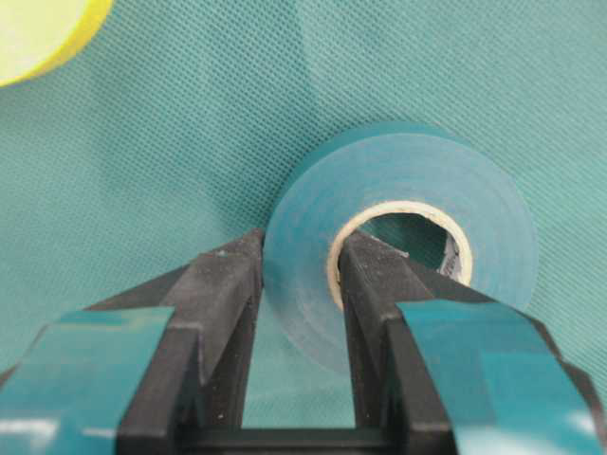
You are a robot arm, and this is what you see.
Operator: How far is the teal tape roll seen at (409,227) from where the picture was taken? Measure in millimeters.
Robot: 175mm.
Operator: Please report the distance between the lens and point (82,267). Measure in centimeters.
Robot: Roughly 18.4cm.
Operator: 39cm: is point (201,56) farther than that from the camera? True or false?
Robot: false
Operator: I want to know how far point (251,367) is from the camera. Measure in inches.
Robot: The camera is 7.7in from point (251,367).
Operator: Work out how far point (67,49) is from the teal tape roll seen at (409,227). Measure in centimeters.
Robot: About 10.4cm apart.
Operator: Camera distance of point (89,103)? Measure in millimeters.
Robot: Around 168mm.
